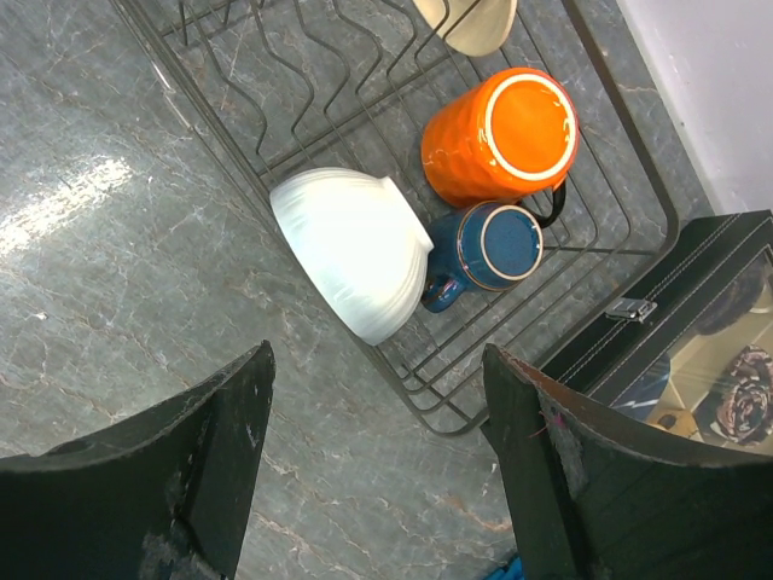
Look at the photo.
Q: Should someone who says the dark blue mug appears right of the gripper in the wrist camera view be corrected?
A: no
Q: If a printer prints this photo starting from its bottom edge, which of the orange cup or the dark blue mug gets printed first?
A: the dark blue mug
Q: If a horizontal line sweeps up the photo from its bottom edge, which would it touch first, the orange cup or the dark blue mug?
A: the dark blue mug
